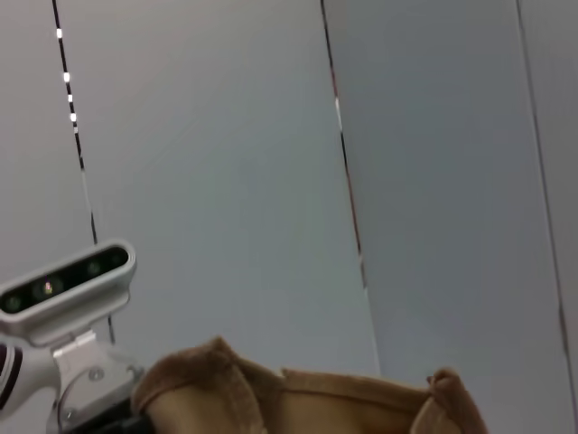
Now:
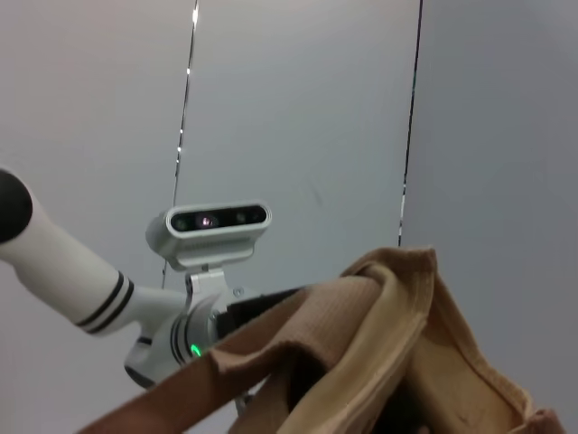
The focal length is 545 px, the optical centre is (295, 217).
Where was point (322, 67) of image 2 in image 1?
[214, 16]
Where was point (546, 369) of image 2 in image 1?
[516, 297]
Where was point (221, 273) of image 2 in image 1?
[92, 336]
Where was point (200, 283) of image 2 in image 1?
[67, 358]
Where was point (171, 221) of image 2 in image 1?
[0, 304]
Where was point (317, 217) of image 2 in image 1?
[254, 183]
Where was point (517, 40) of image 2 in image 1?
out of view
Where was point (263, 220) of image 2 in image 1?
[124, 261]
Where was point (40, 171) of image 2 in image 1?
out of view
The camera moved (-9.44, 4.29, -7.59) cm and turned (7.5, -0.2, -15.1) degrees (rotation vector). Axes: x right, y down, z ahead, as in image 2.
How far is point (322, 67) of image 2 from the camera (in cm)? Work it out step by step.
In image 1: (214, 16)
Lens distortion: small
With the camera's turn undone = (214, 16) rotated by (-7.5, 0.2, 15.1) degrees = (263, 80)
Disparity in x = 263 - 322 = -59 px
Pixels from centre = 263 - 295 = -32 px
Depth = (focal length × move right - pixels from centre × move ahead) / disparity = (545 × (-9.44) - (-32) × (-7.59)) / (-59) = (-5144.8 - 242.88) / (-59) = -5387.68 / (-59) = 91.3 cm
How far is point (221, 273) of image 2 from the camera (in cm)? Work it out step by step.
In image 1: (92, 336)
Lens distortion: small
With the camera's turn undone = (92, 336) rotated by (-7.5, 0.2, 15.1) degrees = (54, 353)
Disparity in x = 54 - 221 = -167 px
Pixels from centre = 54 - 295 = -241 px
Depth = (focal length × move right - pixels from centre × move ahead) / disparity = (545 × (-9.44) - (-241) × (-7.59)) / (-167) = (-5144.8 - 1829.19) / (-167) = -6973.99 / (-167) = 41.8 cm
